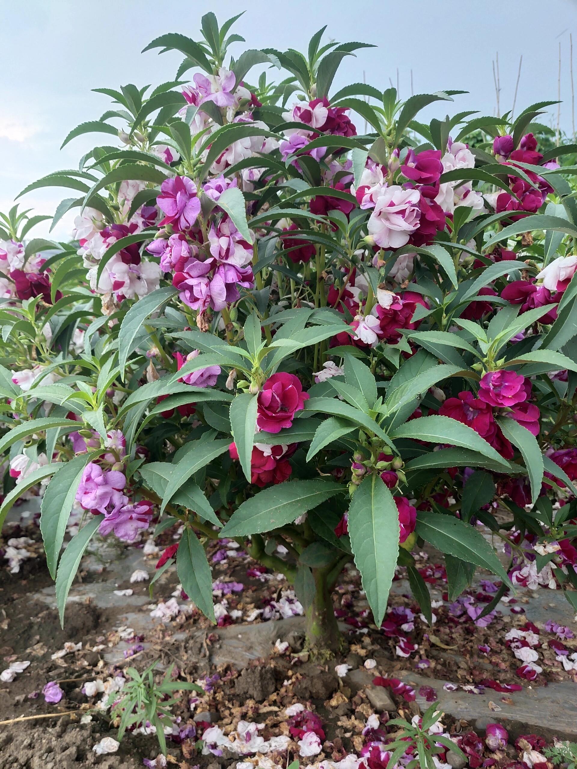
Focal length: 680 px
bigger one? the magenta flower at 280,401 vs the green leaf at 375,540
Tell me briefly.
Going with the green leaf.

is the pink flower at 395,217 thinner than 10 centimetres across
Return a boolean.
True

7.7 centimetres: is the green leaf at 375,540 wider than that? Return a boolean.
False

